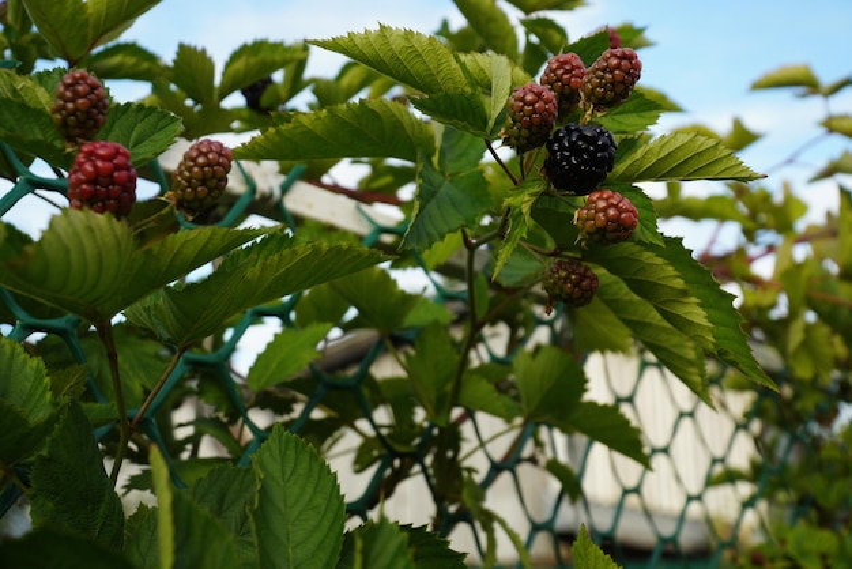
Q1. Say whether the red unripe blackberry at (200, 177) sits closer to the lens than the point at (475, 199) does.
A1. Yes

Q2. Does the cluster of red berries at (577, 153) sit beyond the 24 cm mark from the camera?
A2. Yes

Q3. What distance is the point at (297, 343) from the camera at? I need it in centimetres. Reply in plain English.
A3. 54.6 cm or so.

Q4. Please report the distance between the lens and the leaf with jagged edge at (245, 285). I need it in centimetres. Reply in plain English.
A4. Around 36.2 cm.

